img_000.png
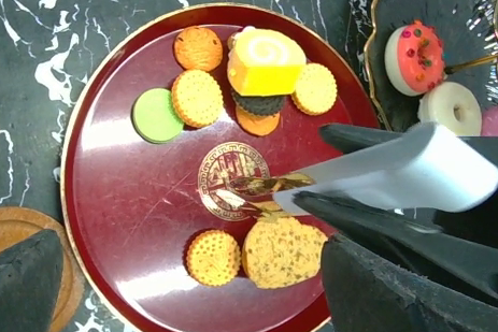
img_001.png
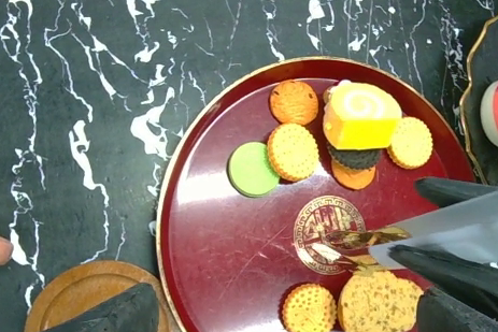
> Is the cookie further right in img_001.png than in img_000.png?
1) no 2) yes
2)
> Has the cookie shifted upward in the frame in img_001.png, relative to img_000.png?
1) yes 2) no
2)
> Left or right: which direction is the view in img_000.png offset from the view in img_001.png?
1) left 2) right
2)
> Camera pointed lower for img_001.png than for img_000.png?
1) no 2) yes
1)
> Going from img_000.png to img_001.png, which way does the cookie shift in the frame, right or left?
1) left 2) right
2)
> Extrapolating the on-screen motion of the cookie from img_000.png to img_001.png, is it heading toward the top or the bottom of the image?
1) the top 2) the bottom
2)
